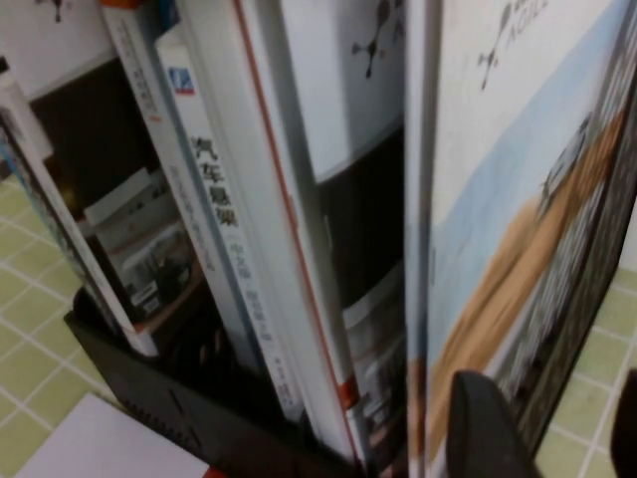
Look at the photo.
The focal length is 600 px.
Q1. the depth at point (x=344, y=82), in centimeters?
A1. 15.4

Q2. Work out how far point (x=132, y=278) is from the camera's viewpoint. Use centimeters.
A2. 27.6

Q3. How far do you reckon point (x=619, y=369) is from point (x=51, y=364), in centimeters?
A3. 39.0

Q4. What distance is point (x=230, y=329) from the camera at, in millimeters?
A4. 316

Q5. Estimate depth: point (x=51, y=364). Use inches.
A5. 17.2

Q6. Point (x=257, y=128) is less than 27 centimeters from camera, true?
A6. Yes.

